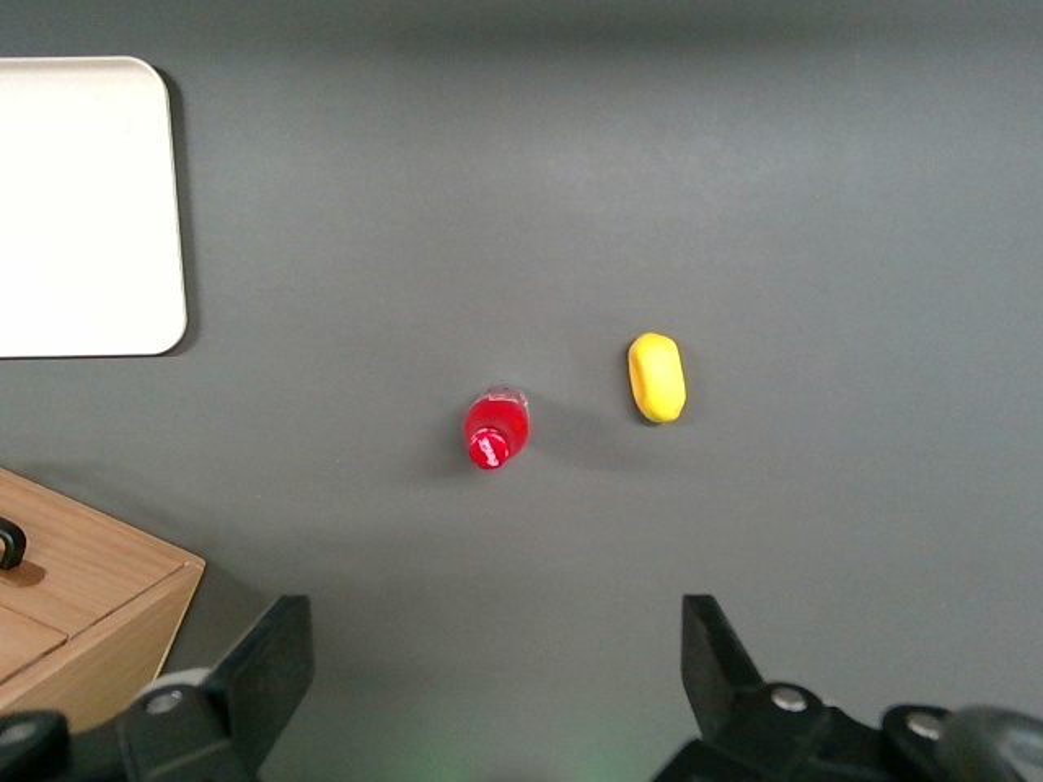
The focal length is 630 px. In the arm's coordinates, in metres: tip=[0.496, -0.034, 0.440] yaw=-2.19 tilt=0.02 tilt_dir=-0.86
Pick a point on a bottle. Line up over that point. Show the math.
Bottle: at (497, 416)
Spot straight below the gripper: (517, 411)
Error right in the image ≈ -0.015 m
Error up in the image ≈ 0.000 m
Image right, in the arm's axes = (cos(yaw), sin(yaw)) = (cos(-2.19), sin(-2.19)) = (-0.580, -0.814)
Image up, in the arm's axes = (-sin(yaw), cos(yaw)) = (0.814, -0.580)
Move = error right × image right + error up × image up = -0.015 × (-0.580, -0.814) + 0.000 × (0.814, -0.580) = (0.009, 0.012) m
Target = tip + move = (0.496, -0.034) + (0.009, 0.012) = (0.505, -0.022) m
Distance to move = √(0.009² + 0.012²) = 0.015 m
Lined up already (within 0.02 m)? 0.015 < 0.02, so yes
